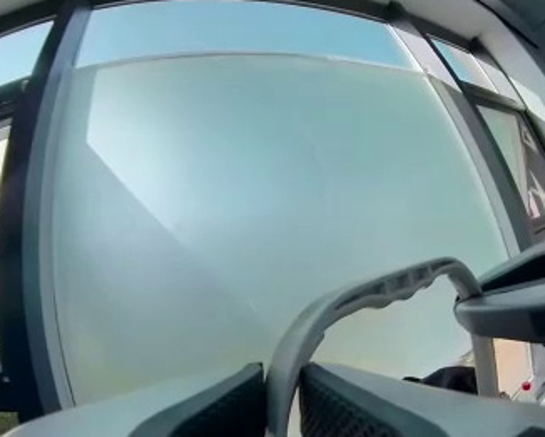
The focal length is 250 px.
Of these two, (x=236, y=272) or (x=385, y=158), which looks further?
(x=385, y=158)

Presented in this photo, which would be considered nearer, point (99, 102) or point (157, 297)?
point (157, 297)

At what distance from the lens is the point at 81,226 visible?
21.30 inches

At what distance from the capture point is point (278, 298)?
59.0 cm

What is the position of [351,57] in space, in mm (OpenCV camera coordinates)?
(348, -718, 1004)

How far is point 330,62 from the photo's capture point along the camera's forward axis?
0.943 meters

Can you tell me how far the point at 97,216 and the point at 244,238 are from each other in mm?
377

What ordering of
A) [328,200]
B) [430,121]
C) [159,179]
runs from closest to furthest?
[159,179] → [328,200] → [430,121]

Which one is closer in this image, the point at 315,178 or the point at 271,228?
the point at 271,228

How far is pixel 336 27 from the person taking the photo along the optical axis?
1084mm

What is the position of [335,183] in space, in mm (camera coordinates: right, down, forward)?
(187, -106, 741)

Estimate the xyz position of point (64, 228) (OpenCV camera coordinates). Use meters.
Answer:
(-0.521, 0.017, 0.529)

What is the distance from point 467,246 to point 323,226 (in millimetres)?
604

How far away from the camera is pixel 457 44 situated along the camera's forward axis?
1480 millimetres

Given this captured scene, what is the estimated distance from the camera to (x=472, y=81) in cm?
137.4

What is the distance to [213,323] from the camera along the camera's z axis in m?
0.538

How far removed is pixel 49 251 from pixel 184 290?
1.152 feet

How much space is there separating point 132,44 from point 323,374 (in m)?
1.126

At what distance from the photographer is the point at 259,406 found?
8.5 cm

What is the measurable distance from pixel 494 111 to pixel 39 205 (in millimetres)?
2114

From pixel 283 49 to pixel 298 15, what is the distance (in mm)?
341

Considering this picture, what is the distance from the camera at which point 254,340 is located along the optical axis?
21.43 inches

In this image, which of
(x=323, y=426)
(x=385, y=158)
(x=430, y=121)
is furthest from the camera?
(x=430, y=121)
